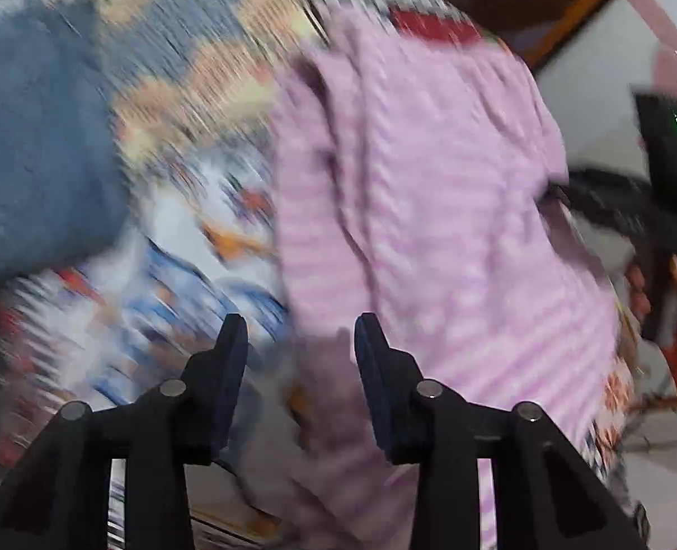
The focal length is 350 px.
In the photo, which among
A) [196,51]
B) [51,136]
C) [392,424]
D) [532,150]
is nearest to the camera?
[392,424]

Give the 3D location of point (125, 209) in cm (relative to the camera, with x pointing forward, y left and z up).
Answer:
(16.7, 12.2, 3.6)

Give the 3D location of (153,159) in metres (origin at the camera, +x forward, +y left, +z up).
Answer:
(0.174, 0.110, 0.068)

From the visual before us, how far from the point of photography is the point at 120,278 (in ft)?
0.522

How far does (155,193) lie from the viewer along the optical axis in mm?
171

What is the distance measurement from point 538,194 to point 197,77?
250mm

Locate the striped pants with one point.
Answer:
(417,191)

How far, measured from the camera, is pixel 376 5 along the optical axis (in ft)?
0.826

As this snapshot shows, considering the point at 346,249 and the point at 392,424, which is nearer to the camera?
the point at 392,424

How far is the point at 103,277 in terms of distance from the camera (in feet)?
0.522

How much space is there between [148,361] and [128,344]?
0.051 feet

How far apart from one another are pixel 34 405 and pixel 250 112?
8.75 inches

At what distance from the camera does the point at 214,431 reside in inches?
2.70

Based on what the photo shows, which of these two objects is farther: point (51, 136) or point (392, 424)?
point (51, 136)

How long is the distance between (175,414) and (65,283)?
14.9 centimetres

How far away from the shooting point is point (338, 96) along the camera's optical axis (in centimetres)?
17.4

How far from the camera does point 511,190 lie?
0.207 m

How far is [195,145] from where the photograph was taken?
180 mm
